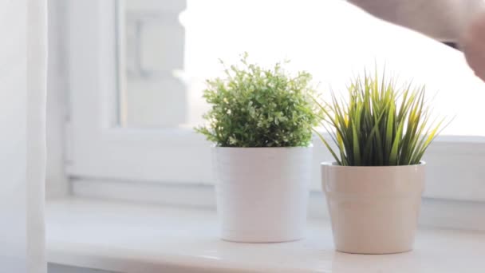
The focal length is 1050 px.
(1) What's the real length of the potted plant at column 260, row 150, longest dimension in m? Answer in JSON.
Solution: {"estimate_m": 0.24}
(2) Please work out how wide the green leafy plant at column 379, row 124 is. Answer in m. Answer in JSON.
Solution: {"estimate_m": 0.15}
(3) real length of the pot rim at column 371, row 167 in m? Answer in JSON.
Solution: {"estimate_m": 0.13}
(4) open gripper how much for the white ceramic flower pot at column 373, row 207 in m? Answer in JSON.
Solution: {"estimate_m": 0.11}
